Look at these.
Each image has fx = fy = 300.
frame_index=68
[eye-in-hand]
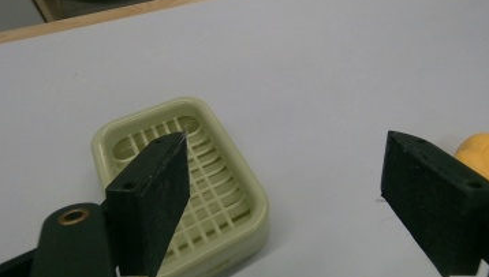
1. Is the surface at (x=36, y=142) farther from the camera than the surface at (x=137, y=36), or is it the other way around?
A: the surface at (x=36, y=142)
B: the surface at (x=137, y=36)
B
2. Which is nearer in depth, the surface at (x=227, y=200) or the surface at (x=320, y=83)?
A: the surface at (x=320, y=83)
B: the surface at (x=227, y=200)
B
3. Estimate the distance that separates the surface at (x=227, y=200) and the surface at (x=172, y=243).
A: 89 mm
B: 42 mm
B
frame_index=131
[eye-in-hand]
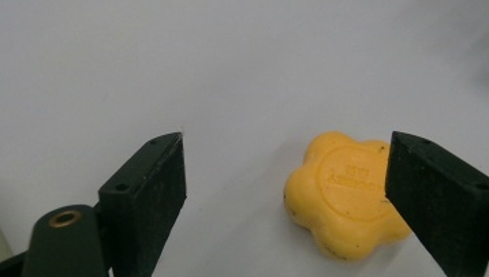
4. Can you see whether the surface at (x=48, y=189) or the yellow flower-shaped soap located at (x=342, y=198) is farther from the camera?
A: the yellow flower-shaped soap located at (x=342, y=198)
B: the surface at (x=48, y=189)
B
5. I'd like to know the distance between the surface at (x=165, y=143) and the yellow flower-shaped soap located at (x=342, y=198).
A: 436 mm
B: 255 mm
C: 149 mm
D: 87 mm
D
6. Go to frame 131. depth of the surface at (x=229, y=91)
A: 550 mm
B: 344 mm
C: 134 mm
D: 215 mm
D
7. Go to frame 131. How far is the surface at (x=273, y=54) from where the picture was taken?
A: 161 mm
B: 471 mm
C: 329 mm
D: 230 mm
D
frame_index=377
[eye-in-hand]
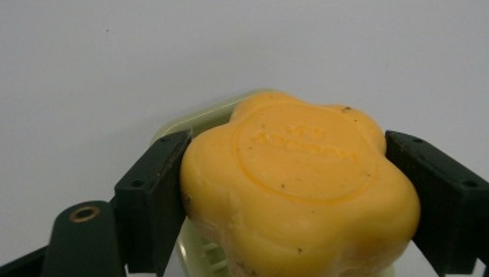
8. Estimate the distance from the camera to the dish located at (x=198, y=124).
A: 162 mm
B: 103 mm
A
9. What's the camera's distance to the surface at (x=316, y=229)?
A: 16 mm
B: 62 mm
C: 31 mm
B
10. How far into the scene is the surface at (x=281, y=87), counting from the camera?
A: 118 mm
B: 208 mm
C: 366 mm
B
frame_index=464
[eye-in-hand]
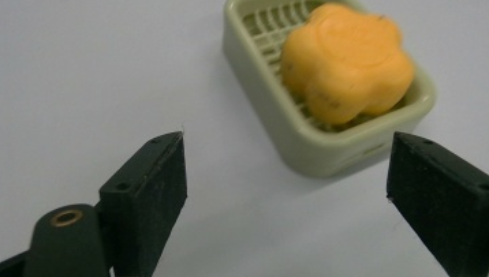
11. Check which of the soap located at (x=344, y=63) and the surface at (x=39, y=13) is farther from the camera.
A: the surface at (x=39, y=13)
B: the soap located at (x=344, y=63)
A
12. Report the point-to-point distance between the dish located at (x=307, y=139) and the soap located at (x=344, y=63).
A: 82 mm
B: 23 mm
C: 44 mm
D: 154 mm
C
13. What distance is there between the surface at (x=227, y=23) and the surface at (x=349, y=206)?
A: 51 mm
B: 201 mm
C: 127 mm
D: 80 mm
C
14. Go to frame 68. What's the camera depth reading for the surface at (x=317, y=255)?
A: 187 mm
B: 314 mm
A
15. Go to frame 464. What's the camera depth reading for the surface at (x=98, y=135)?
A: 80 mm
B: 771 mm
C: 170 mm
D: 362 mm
C
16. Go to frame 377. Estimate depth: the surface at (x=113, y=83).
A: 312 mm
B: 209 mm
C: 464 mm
B
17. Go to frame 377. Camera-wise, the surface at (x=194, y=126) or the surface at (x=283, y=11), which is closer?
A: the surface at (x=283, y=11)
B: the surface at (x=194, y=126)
B
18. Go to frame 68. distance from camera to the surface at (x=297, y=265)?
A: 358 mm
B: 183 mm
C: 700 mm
B
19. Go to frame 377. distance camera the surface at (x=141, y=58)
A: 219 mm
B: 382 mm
A
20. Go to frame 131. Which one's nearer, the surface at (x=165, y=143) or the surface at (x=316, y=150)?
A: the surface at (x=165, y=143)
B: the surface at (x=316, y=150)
A
